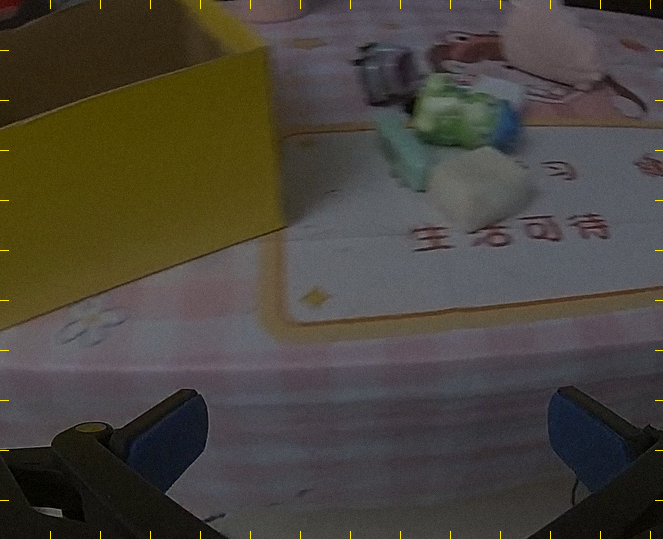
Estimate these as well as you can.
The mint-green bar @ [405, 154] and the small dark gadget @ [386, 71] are 101 mm apart.
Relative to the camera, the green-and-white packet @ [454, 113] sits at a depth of 385 mm.
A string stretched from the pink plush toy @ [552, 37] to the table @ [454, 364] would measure 356 mm.
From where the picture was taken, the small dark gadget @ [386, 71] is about 428 mm away.
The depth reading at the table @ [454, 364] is 275 mm.
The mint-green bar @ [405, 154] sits 367 mm from the camera.
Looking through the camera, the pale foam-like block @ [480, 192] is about 327 mm away.
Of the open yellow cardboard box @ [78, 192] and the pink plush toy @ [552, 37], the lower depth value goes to the open yellow cardboard box.
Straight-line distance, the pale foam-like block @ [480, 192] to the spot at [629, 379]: 143 mm.
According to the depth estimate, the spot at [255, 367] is 274 mm from the camera.
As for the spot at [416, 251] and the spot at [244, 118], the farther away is the spot at [416, 251].
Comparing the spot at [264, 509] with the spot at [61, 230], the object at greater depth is the spot at [264, 509].
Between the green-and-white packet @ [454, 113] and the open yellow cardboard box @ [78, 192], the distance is 259 mm.
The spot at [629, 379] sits 286 mm from the camera.
